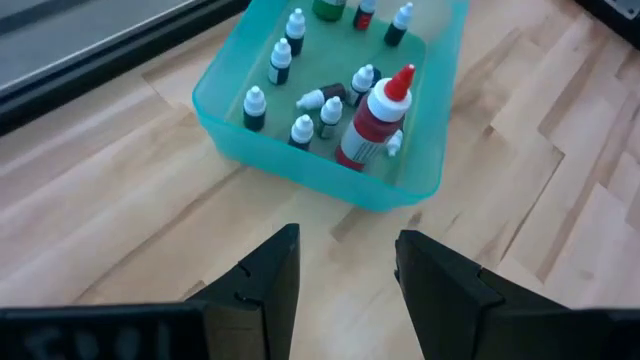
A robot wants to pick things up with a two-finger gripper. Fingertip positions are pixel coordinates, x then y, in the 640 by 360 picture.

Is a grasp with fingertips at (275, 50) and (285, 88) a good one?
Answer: Yes

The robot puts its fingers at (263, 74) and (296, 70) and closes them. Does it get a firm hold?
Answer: Yes

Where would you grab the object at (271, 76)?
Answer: [[261, 73], [296, 65]]

